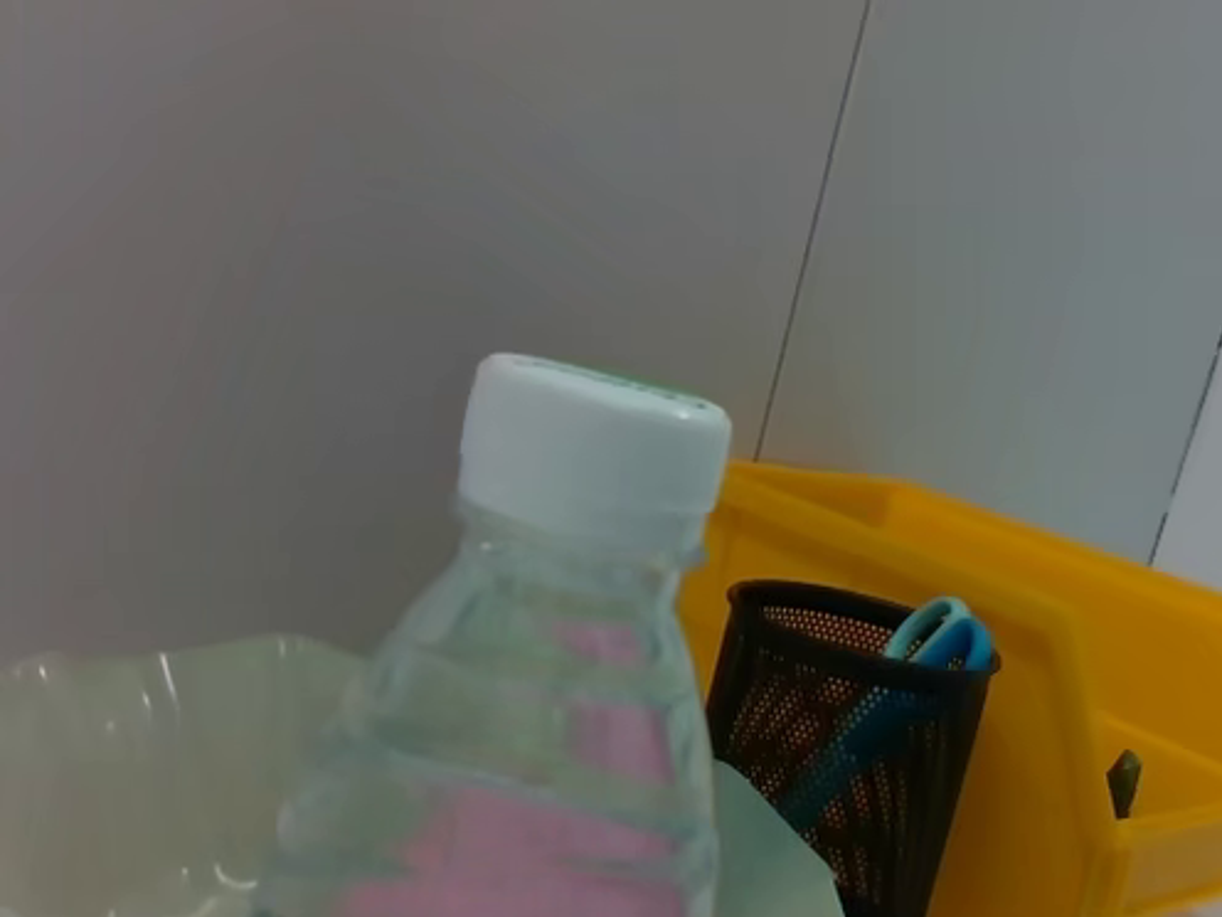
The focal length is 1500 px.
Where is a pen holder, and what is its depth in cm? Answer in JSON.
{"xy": [851, 738], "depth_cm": 41.3}
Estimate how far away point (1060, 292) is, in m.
0.741
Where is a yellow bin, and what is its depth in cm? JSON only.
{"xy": [1124, 654], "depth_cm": 58.7}
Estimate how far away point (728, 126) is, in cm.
53.5
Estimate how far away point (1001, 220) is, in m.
0.681
